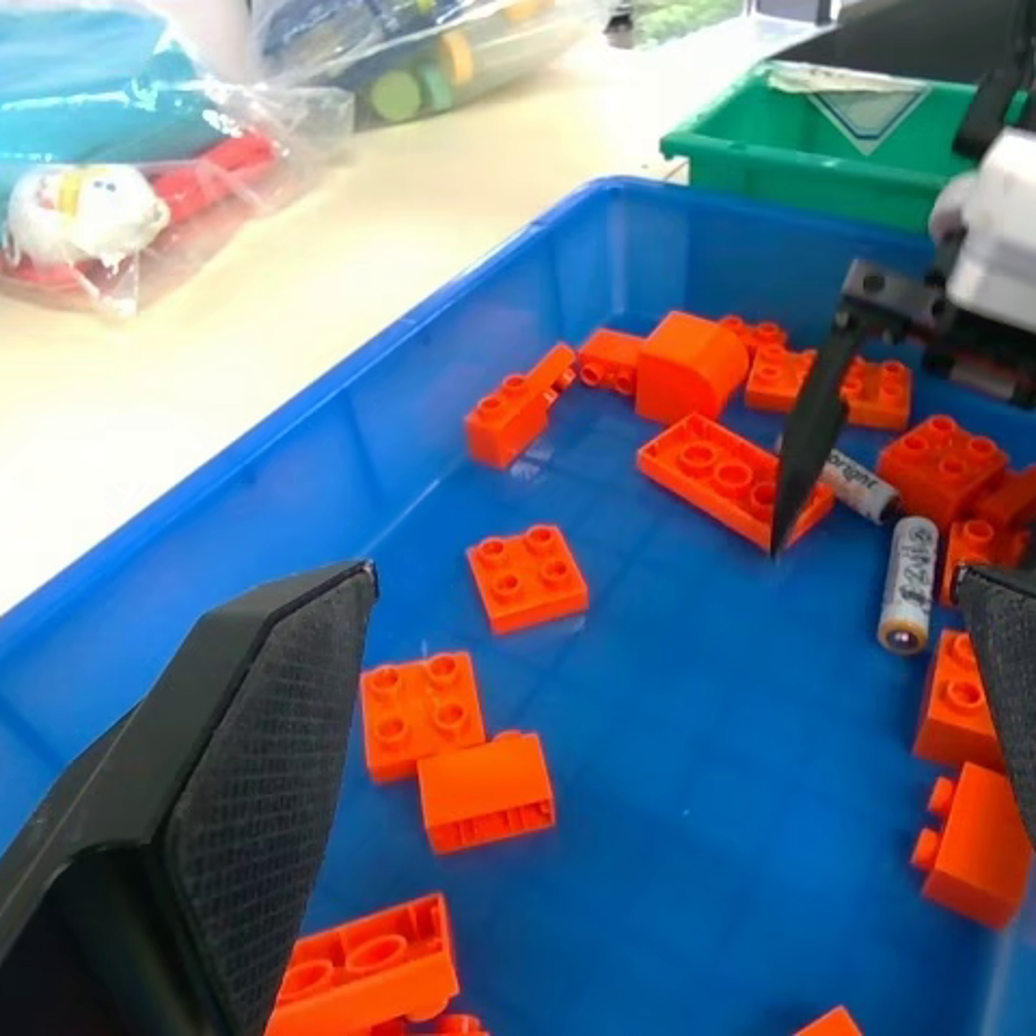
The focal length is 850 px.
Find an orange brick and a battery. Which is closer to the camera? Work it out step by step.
Orange brick: pixel (486, 793), depth: about 20.3 cm
Battery: pixel (907, 598), depth: about 23.8 cm
Comparison: 20.3 < 23.8
Closer: orange brick
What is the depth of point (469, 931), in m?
0.193
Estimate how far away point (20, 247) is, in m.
0.410
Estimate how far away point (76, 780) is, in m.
0.062
